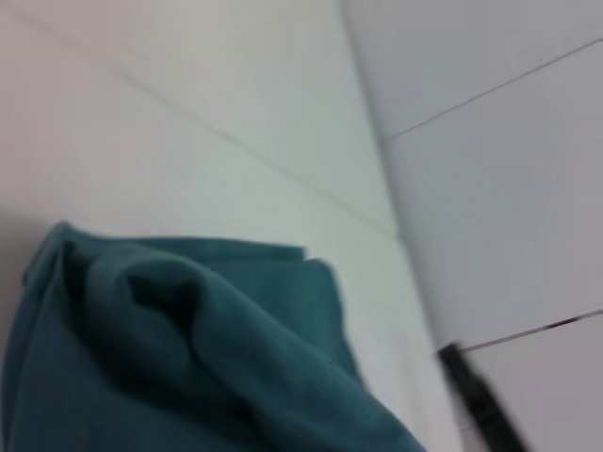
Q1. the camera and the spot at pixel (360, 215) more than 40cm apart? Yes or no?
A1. Yes

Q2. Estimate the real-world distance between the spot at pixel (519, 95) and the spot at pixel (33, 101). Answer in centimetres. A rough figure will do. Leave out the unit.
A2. 78

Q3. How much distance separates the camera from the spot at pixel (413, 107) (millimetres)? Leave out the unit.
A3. 1017

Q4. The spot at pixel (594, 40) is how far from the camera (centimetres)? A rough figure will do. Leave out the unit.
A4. 87

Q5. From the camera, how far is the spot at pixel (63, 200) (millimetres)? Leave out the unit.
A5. 343

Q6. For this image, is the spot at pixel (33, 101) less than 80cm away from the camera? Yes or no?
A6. Yes

